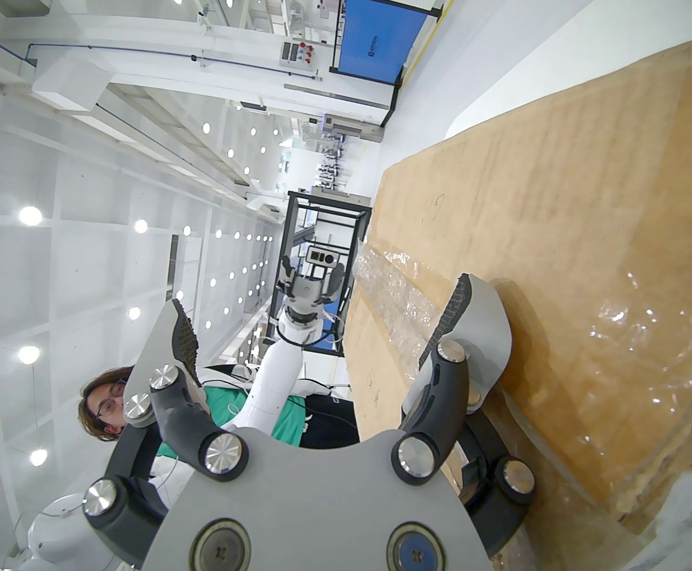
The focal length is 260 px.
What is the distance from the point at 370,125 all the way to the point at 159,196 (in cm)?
366.3

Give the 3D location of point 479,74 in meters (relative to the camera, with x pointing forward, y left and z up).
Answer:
(1.687, -1.011, 1.406)

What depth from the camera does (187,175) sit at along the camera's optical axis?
14.929ft

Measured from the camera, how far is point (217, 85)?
10.717 feet

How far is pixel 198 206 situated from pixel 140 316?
7.507 feet

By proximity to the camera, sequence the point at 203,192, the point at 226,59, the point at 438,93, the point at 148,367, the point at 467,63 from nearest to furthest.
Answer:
1. the point at 148,367
2. the point at 467,63
3. the point at 438,93
4. the point at 226,59
5. the point at 203,192

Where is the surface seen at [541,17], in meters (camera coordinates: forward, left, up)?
(1.123, -1.042, 1.296)

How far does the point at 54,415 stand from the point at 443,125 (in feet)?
17.420

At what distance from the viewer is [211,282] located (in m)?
5.881

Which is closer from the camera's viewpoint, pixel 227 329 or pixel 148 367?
pixel 148 367

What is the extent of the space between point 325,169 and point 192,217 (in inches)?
109.63

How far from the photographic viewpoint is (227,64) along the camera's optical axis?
10.546ft

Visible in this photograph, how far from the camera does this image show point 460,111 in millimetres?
1901

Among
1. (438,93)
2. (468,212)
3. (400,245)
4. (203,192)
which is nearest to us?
(468,212)

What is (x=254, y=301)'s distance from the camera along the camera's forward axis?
6519mm

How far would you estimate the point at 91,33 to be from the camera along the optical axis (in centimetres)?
261.6

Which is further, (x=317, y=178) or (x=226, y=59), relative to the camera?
(x=317, y=178)

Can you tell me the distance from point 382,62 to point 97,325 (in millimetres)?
5317

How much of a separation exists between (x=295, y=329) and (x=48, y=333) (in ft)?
13.053

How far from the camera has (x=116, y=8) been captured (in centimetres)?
268.6

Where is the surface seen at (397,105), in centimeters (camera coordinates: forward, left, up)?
(382.0, -96.0, 259.4)

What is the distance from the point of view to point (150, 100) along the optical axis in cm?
359.0

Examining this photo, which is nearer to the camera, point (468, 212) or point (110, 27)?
point (468, 212)
